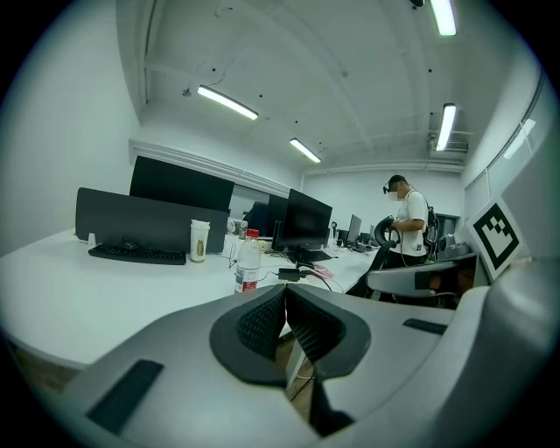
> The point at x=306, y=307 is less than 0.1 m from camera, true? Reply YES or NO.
YES.
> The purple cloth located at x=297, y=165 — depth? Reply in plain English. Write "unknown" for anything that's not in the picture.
unknown
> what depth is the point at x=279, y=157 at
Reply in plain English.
The distance between the lens and the point at x=279, y=157 is 4.05 m.
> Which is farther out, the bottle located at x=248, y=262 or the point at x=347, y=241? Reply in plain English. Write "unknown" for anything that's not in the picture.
Of the bottle located at x=248, y=262 and the point at x=347, y=241, the one with the larger depth is the point at x=347, y=241.
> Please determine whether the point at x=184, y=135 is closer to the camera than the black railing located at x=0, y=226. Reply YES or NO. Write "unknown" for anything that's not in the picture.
unknown
